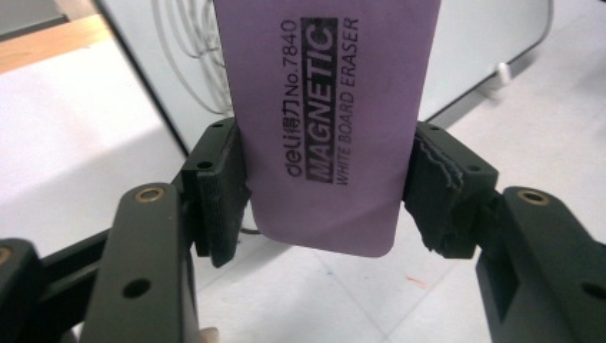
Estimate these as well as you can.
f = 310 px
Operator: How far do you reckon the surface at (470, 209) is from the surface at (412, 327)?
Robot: About 14.0 centimeters apart.
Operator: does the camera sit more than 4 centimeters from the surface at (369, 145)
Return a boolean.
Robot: True
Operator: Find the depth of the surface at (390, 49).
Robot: I'd say 7.9 centimeters.
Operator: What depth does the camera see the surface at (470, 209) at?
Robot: Approximately 8.0 centimeters.
